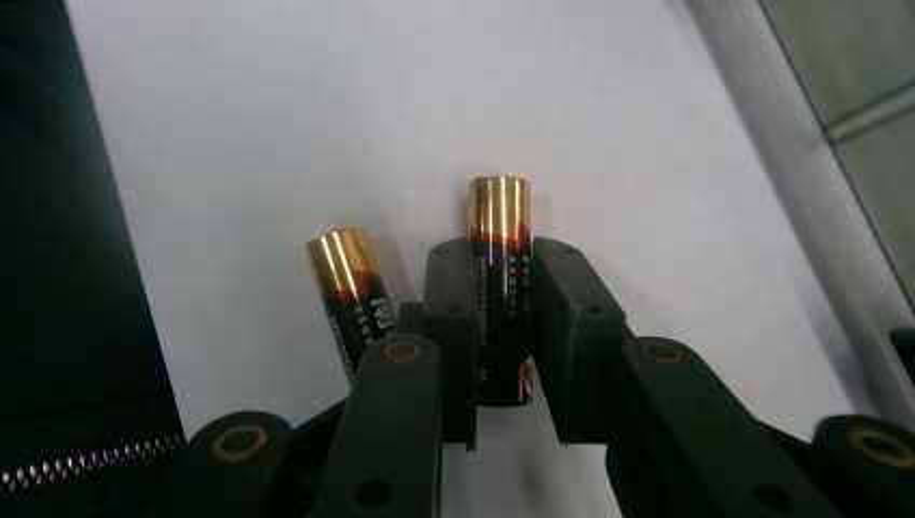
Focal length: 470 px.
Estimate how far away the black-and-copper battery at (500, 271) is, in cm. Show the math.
True size: about 4.4 cm
Opposite edges: (499, 177), (502, 404)
Size in the image = sqrt((502 - 499)^2 + (404 - 177)^2) = 227 px
Depth = focal length * true size / size in the image = 470 * 4.4 / 227 = 9.1 cm
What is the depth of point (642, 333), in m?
0.110
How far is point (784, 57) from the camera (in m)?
0.113
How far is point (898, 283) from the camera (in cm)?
10.6
